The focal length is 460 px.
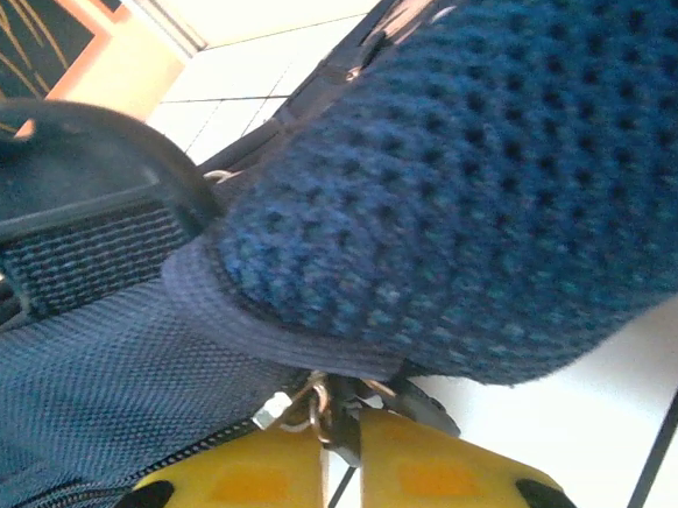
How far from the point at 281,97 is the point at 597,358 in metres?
0.376

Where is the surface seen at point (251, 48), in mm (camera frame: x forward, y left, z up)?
(577, 110, 256)

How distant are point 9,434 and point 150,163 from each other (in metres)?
0.046

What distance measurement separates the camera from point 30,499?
70 mm

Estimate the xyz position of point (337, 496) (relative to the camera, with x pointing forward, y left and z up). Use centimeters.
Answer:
(20.5, 0.1, -11.0)

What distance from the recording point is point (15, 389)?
6.6 centimetres

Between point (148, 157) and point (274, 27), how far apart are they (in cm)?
57.7

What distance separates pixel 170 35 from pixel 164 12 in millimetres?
33

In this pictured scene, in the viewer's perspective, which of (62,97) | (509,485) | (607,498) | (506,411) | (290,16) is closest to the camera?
(509,485)

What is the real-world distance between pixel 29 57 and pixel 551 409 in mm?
773

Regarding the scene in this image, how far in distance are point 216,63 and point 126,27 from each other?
199mm

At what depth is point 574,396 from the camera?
6.75 inches

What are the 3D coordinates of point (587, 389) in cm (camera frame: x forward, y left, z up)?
(17.0, -9.3, -5.1)

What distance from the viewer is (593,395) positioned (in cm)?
16.8

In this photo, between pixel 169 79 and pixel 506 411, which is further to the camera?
pixel 169 79

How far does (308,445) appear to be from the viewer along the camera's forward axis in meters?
0.073

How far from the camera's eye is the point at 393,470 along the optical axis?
6.6cm

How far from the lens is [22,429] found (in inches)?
2.62

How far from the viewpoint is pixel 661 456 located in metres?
0.148

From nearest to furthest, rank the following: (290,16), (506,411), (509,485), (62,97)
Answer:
(509,485), (506,411), (290,16), (62,97)

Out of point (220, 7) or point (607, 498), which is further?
point (220, 7)

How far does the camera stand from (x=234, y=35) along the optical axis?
66.1 cm

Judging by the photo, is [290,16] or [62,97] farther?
[62,97]
